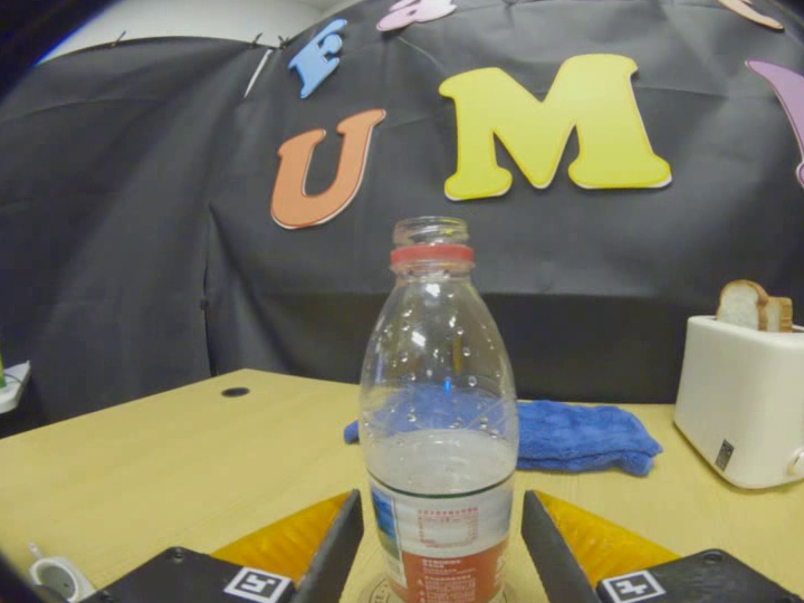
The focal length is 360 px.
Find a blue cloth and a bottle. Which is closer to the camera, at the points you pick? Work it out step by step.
Blue cloth: pixel (574, 439), depth: about 33.9 cm
Bottle: pixel (436, 380), depth: about 10.7 cm
Depths: 10.7 < 33.9
Closer: bottle
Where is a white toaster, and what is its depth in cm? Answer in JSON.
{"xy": [738, 396], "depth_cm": 23.5}
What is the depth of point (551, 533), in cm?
10.6
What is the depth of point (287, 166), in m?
0.682
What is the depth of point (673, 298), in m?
0.397
